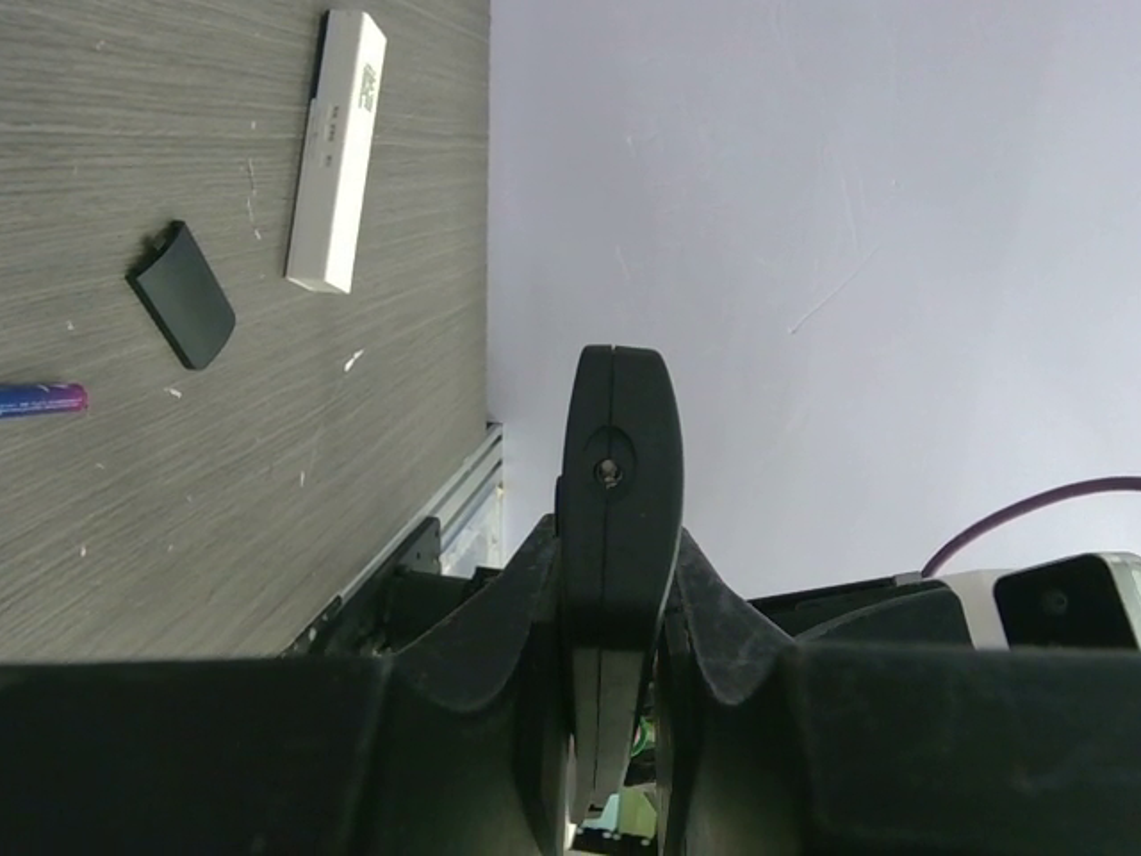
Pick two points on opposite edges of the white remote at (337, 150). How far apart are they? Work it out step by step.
True span ≈ 3.4 cm
Edge pixels: (304, 146), (369, 155)
Apparent span = √((369 − 304)² + (155 − 146)²) = 66 px
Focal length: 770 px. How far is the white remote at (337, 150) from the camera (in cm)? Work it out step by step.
Depth = focal length × true span / apparent span = 770 × 3.4 / 66 = 39.7 cm
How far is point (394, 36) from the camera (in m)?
0.511
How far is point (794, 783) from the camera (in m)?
0.034
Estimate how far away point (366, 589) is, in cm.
54.8
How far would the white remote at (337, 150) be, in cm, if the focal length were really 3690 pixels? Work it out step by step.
Depth = focal length × true span / apparent span = 3690 × 3.4 / 66 = 190.1 cm
